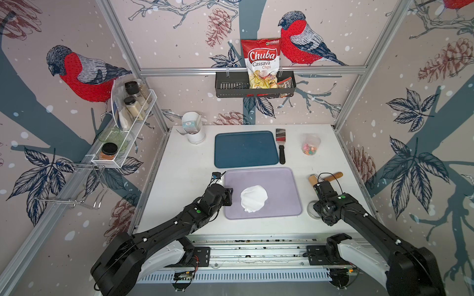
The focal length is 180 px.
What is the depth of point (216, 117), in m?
1.219
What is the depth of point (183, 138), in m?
1.177
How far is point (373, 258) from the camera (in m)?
0.513
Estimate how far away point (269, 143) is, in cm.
113.5
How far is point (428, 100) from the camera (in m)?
0.655
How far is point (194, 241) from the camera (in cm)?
80.9
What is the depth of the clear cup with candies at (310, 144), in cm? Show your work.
Physical size ≈ 12.5 cm
Endpoints: (307, 154), (314, 135)
Size in pixels = √((314 − 307)² + (154 − 135)²) = 20 px
Distance = focal length × physical size / size in pixels = 180 × 12.5 / 20 = 112.5 cm
